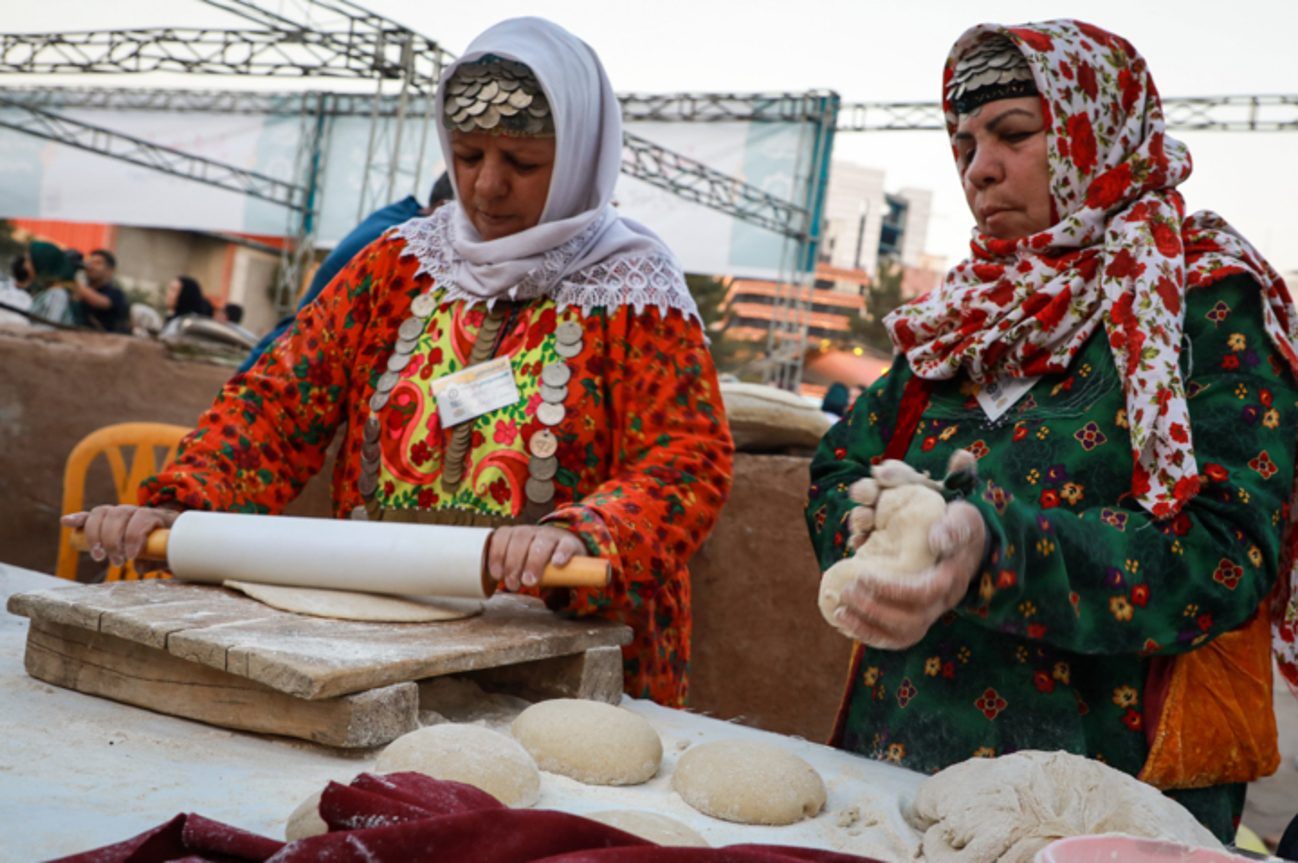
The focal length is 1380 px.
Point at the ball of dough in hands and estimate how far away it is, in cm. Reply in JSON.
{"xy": [887, 532], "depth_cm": 104.9}
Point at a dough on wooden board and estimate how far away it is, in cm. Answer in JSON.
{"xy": [357, 604], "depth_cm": 134.5}
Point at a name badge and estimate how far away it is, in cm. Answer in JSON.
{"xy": [475, 391], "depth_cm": 157.2}
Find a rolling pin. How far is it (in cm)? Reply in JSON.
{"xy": [343, 554], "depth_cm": 137.5}
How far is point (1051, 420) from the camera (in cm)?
129.8
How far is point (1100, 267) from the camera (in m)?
1.320
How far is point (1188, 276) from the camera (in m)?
1.277
